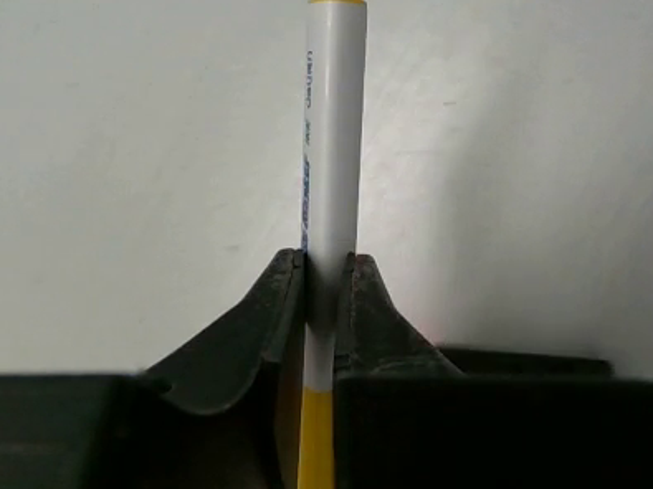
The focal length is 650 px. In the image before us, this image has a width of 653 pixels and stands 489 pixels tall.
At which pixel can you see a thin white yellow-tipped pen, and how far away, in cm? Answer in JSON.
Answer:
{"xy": [334, 123], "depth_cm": 13.3}

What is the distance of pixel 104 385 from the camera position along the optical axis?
36mm

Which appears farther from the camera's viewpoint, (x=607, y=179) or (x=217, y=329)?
(x=607, y=179)

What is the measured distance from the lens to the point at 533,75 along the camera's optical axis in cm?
26.6

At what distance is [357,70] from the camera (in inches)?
5.18

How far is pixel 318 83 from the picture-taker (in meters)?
0.131

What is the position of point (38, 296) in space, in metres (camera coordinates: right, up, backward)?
(-0.142, -0.025, -0.329)

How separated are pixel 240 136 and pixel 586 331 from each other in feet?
0.567

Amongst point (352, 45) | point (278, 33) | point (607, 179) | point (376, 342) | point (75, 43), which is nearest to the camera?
point (376, 342)

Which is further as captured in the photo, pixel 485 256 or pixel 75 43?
pixel 75 43

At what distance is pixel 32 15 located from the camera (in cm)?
32.3

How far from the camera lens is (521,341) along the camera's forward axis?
0.273 m

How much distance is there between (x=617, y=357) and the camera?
26.4cm

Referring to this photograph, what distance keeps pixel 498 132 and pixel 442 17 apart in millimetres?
56

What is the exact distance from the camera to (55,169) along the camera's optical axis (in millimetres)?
323

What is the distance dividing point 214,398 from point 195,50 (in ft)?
0.853

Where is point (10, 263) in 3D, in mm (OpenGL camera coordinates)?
(-158, -9, -332)

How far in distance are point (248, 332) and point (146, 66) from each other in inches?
9.66
